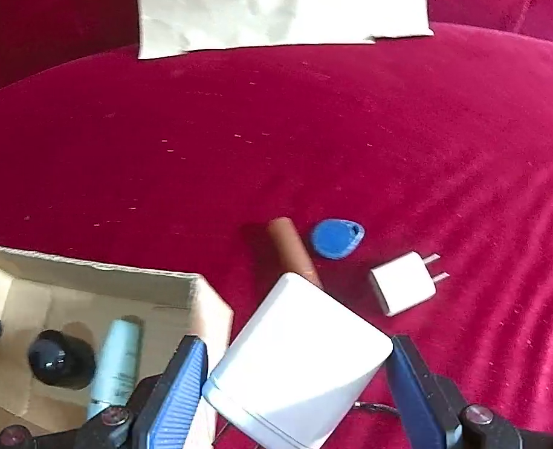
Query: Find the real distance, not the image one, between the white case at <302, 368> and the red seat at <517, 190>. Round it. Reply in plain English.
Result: They're about 24 cm apart.
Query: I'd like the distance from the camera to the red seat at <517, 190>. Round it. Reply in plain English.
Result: Roughly 24 cm.
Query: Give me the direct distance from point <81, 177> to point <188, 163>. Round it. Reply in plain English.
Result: It's about 11 cm.
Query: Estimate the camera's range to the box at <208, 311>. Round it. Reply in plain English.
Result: Close to 18 cm.
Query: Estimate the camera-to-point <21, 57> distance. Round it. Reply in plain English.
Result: Roughly 40 cm.
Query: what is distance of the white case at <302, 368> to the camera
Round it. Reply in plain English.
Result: About 10 cm from the camera.
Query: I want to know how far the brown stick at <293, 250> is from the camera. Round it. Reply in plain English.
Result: The depth is 23 cm.
